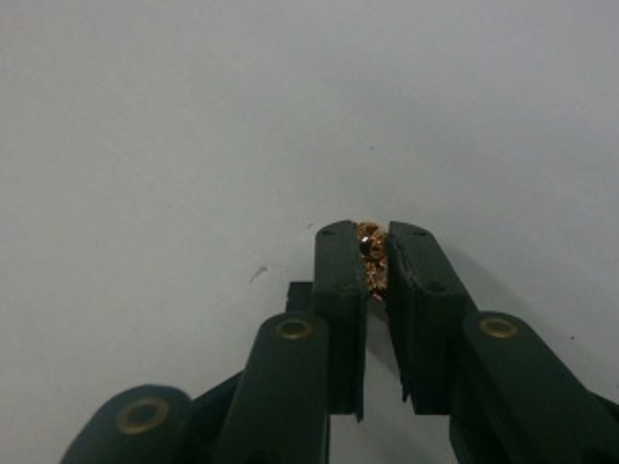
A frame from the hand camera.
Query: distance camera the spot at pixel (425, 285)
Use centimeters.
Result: 7.6 cm
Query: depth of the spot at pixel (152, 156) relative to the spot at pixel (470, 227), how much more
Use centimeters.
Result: 2.1 cm
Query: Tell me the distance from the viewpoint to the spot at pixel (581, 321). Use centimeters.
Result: 10.8 cm
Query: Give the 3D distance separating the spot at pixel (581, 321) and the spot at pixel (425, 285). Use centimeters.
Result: 6.0 cm
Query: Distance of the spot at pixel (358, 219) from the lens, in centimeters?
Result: 12.4 cm
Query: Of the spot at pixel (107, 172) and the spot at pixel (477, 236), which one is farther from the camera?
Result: The spot at pixel (107, 172)
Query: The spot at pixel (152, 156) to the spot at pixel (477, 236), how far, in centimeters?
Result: 9.9 cm
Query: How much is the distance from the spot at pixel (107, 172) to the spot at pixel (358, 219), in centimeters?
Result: 7.9 cm
